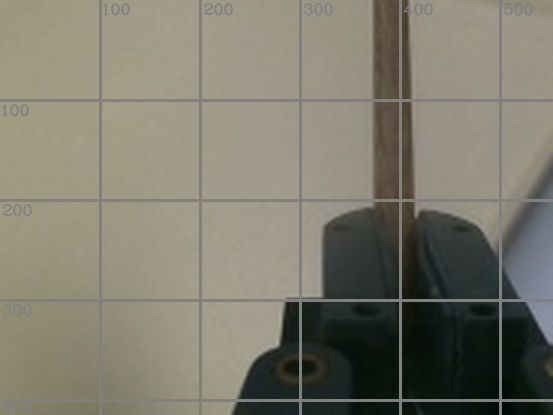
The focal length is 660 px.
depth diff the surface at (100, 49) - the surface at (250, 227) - 97 mm.
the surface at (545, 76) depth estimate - 212 mm.
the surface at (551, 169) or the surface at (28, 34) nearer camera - The surface at (551, 169).
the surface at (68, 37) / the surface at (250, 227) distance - 176 mm.
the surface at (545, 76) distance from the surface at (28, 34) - 271 mm.
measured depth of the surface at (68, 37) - 344 mm.
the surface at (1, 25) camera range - 379 mm.
